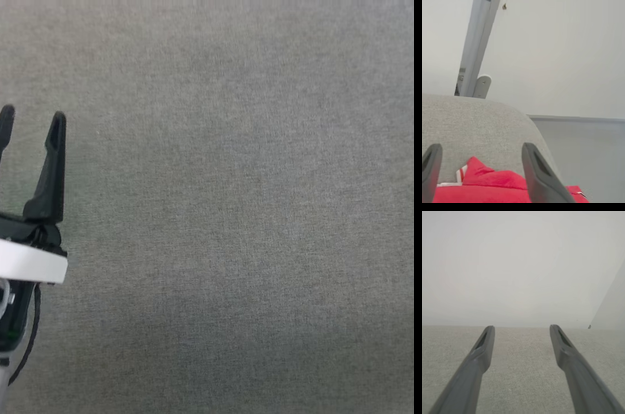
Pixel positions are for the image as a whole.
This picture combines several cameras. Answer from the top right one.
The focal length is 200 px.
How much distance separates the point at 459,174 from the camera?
0.251 metres

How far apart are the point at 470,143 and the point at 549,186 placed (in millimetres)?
245

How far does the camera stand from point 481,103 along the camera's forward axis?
1.252ft

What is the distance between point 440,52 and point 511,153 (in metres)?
0.275

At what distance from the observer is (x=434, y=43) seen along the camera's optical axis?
40.2 centimetres

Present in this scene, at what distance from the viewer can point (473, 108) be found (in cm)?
36.5

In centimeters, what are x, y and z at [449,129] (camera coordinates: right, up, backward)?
(-11.8, -4.5, -30.4)

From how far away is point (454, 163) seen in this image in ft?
0.858

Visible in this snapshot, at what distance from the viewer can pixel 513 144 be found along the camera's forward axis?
13.55 inches

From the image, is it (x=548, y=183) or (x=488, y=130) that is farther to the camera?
(x=488, y=130)

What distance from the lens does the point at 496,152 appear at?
12.26 inches

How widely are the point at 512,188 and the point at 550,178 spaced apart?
174 mm

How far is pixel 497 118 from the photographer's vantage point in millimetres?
376

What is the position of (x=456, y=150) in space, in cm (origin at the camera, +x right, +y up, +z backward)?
(-9.9, -7.3, -28.0)

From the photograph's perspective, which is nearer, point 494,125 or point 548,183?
point 548,183

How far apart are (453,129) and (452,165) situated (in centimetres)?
7.0

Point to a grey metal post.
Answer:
(477, 32)

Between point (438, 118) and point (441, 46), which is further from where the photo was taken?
point (441, 46)
